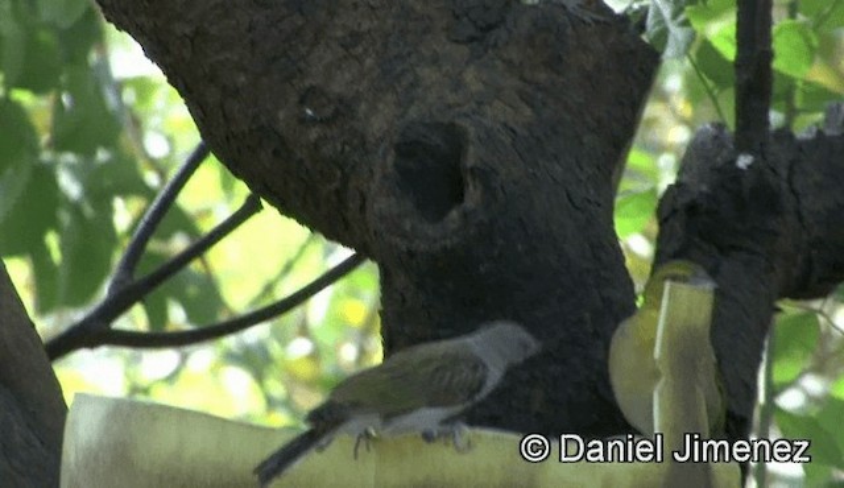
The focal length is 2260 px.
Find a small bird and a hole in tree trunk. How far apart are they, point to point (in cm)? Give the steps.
Small bird: at (641, 352), depth ~ 91.1 cm
Hole in tree trunk: at (431, 166), depth ~ 94.3 cm
Offset in the image plane ~ 11.4 cm
Depth offset = 94.3 - 91.1 = 3.2 cm
Straight-line distance = sqrt(offset in the image plane**2 + depth offset**2) = sqrt(11.4**2 + 3.2**2) = 11.8 cm
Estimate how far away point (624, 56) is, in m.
1.018
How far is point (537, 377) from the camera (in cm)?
94.1
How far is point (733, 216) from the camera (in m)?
1.028
